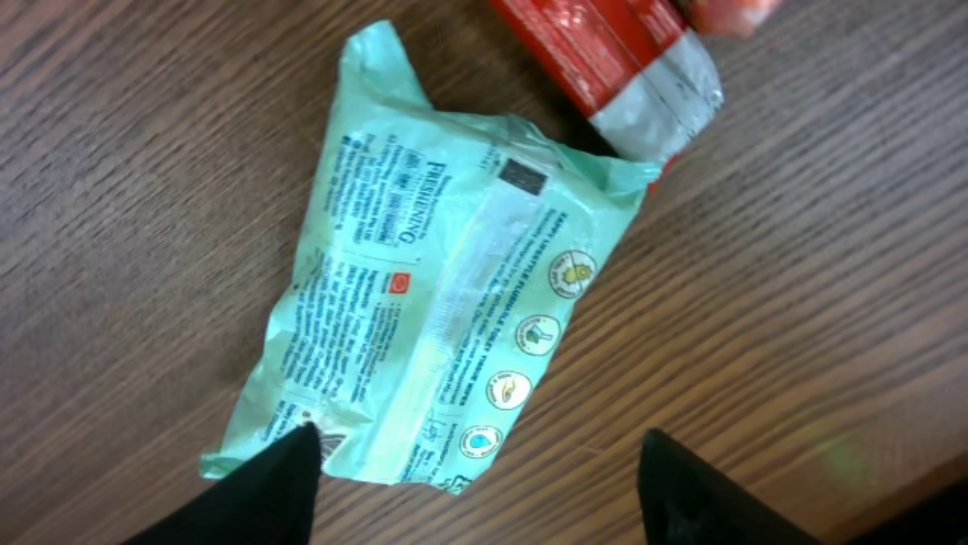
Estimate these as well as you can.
**how far sideways is the teal packet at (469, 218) from the tool tip
Measure in m. Leave out the unit. Use signs: + is right.**
-0.002

**the barcode at (519, 174) less than 0.1 metres from the end effector fingertips
Reply YES or NO.**
YES.

**For the next grasp on the package at (616, 47), shift left or shift right?**
right

**Advance the TCP 0.037 metres along its approach direction: would it remain short of the package at (616, 47)? Reply YES or NO.**
YES.

**How far should I advance the hand so its fingertips are level with the teal packet (m)? Leave out the unit.**
0.029

**Tell me the up/down offset of the teal packet relative to the end effector's line of sight in the wrist image. Measure in m. Leave out the unit. Positive means up.**
+0.037

